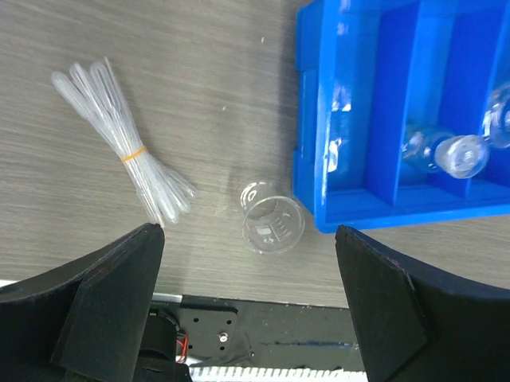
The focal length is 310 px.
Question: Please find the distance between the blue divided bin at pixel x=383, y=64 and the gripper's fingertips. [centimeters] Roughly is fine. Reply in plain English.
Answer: The gap from the gripper tips to the blue divided bin at pixel x=383, y=64 is around 24 cm.

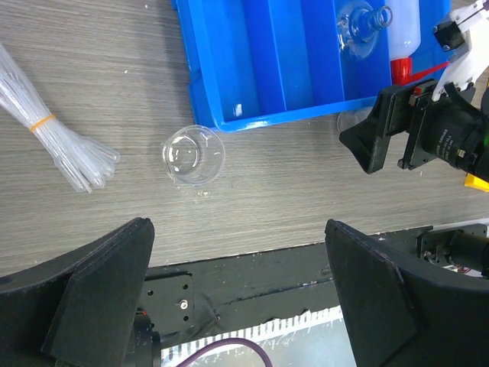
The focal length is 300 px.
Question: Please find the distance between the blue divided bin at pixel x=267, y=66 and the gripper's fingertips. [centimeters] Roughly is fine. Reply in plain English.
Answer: The gap from the gripper tips to the blue divided bin at pixel x=267, y=66 is around 25 cm.

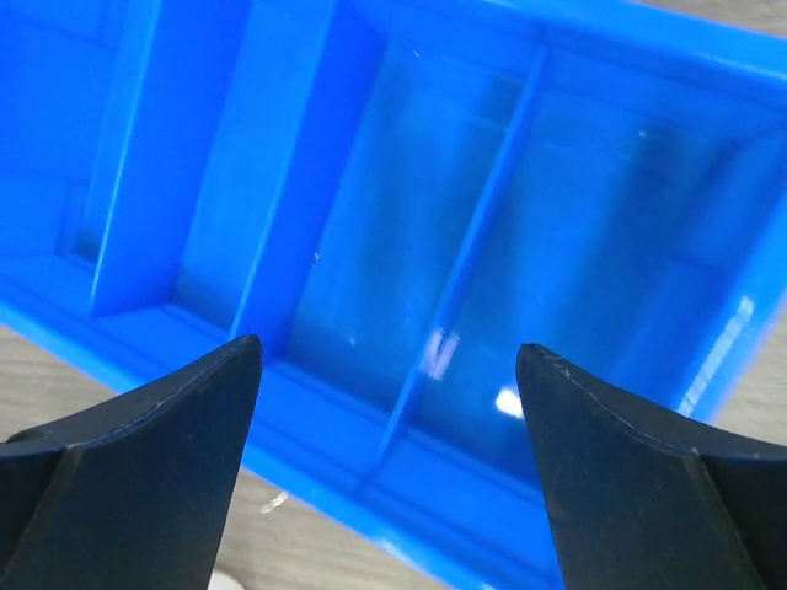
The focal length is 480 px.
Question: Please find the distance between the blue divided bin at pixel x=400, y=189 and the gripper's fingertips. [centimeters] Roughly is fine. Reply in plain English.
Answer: The gap from the gripper tips to the blue divided bin at pixel x=400, y=189 is around 12 cm.

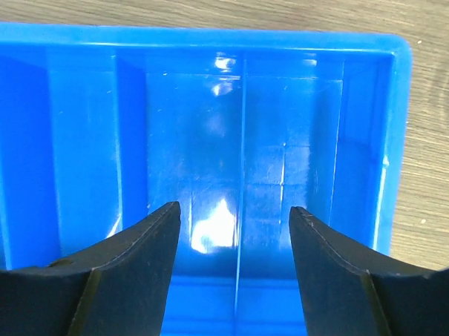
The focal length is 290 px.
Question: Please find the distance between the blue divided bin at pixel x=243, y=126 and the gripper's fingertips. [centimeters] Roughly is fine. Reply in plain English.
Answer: The gap from the gripper tips to the blue divided bin at pixel x=243, y=126 is around 11 cm.

